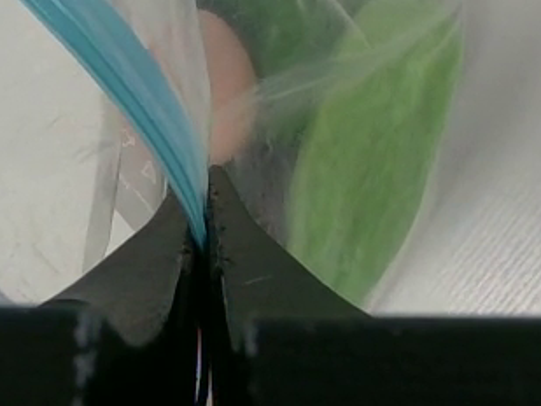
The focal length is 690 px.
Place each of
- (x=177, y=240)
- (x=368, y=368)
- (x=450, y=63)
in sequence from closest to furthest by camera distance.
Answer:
(x=368, y=368) < (x=177, y=240) < (x=450, y=63)

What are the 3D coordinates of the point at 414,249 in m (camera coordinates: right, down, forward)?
(0.071, 0.021, 0.358)

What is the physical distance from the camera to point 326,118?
31.8 cm

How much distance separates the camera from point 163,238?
11.6 centimetres

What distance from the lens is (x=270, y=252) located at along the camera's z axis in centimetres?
11.2

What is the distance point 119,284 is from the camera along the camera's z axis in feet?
0.317

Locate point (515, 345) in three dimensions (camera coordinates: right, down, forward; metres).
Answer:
(0.014, 0.008, 0.043)

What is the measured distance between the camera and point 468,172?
350 mm

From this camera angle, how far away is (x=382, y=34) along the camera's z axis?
330mm

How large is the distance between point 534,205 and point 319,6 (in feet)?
0.444

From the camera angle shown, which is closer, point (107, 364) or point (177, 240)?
point (107, 364)

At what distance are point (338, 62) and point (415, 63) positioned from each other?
34 mm

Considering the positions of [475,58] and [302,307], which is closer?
[302,307]

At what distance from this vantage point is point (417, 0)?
0.334 meters

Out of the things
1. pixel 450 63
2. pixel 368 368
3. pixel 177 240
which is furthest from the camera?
pixel 450 63

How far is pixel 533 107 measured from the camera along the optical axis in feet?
1.118

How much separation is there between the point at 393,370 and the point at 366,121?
28.4 centimetres

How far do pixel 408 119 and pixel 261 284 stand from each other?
241mm

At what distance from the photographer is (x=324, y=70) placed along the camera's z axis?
1.066 feet

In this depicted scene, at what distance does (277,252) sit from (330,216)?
0.210 meters

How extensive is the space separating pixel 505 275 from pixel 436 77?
0.323ft

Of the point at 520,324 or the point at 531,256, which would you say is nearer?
the point at 520,324

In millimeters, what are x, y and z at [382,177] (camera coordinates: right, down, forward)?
(52, -12, 326)
